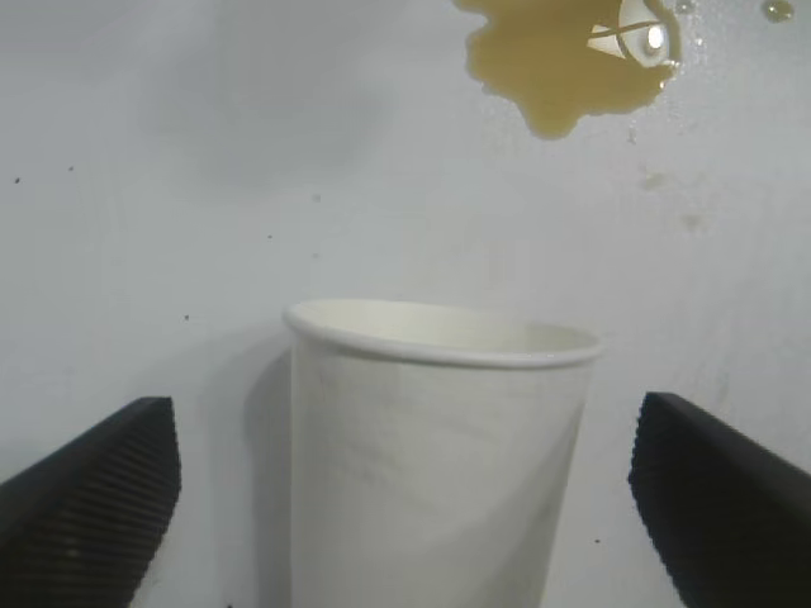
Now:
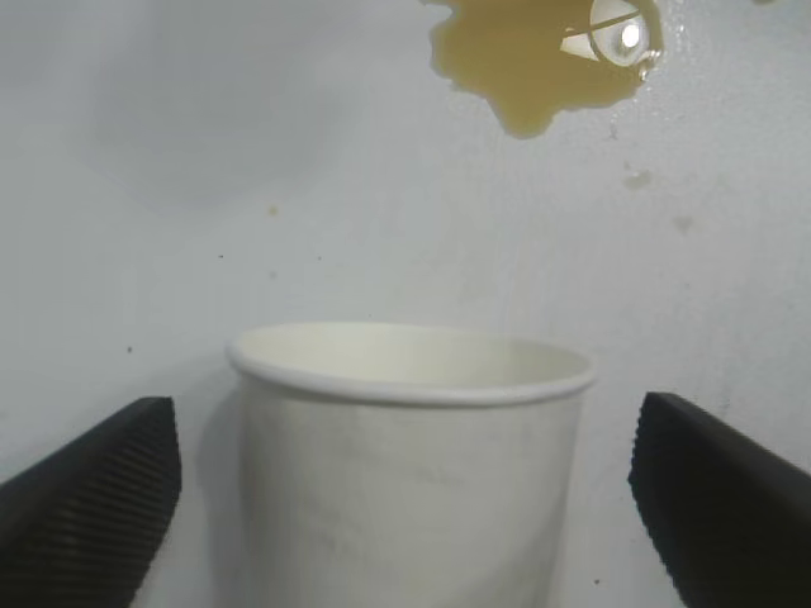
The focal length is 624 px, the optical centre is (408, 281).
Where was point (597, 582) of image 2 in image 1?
[597, 541]
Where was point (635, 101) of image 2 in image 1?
[653, 108]
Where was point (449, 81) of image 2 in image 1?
[481, 85]
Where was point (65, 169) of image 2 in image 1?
[136, 153]
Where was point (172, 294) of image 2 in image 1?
[227, 268]
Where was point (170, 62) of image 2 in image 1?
[232, 60]
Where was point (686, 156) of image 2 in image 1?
[697, 160]
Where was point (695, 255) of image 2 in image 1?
[701, 251]
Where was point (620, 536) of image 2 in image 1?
[619, 502]
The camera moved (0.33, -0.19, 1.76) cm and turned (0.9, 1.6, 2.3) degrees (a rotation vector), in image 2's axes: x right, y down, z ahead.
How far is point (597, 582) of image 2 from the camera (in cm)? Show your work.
In image 1: (597, 541)
Lens distortion: small
With the camera's turn undone = (597, 541) rotated by (-0.9, -1.6, -2.3) degrees = (590, 543)
Parallax in y = 543 − 582 = -39 px
Pixels from centre = 543 − 281 = 262 px
Depth = (focal length × move down − pixels from centre × move ahead) ÷ parallax = (624 × (-0.19) − 262 × 1.76) ÷ (-39) = (-118.56 − 461.12) ÷ (-39) = -579.68 ÷ (-39) = 14.9 cm
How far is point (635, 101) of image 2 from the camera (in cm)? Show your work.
In image 1: (653, 108)
Lens distortion: small
With the camera's turn undone = (653, 108) rotated by (-0.9, -1.6, -2.3) degrees = (625, 111)
Parallax in x = 625 − 635 = -10 px
Pixels from centre = 625 − 408 = 217 px
Depth = (focal length × move right − pixels from centre × move ahead) ÷ parallax = (624 × 0.33 − 217 × 1.76) ÷ (-10) = (205.92 − 381.92) ÷ (-10) = -176 ÷ (-10) = 17.6 cm
